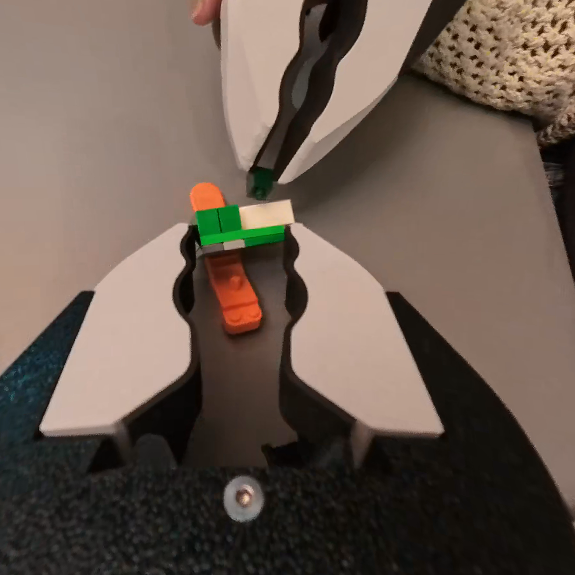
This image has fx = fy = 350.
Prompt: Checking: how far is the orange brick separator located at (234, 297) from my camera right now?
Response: Roughly 14.7 centimeters.

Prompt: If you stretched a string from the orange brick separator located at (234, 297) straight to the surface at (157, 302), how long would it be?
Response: Roughly 6.2 centimeters.

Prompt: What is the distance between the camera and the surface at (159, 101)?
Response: Roughly 17.3 centimeters.

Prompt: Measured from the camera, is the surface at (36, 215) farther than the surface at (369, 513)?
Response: Yes.

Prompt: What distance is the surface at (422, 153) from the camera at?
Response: Roughly 22.7 centimeters.

